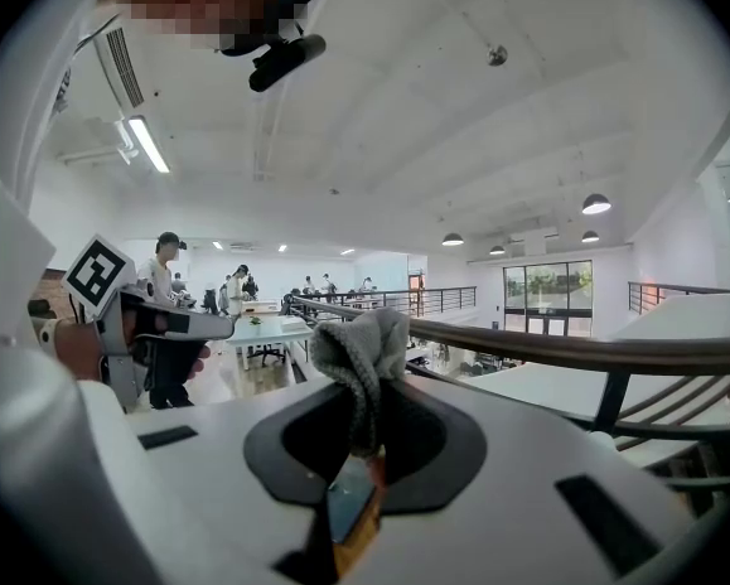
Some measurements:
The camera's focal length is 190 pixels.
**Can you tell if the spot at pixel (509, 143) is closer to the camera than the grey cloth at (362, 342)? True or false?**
false

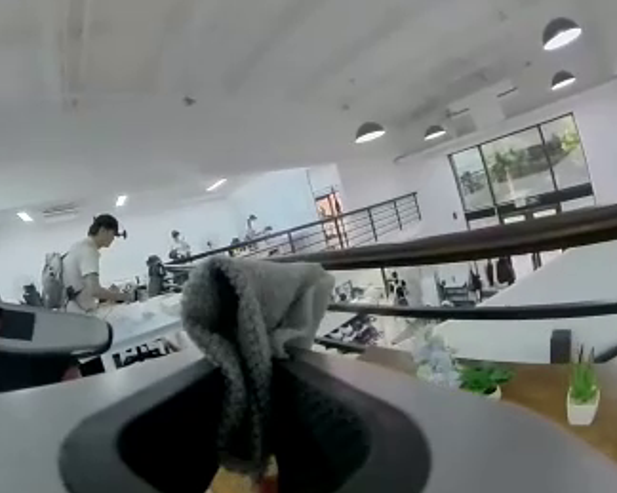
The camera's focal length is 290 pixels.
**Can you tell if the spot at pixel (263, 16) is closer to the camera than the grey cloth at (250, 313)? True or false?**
false

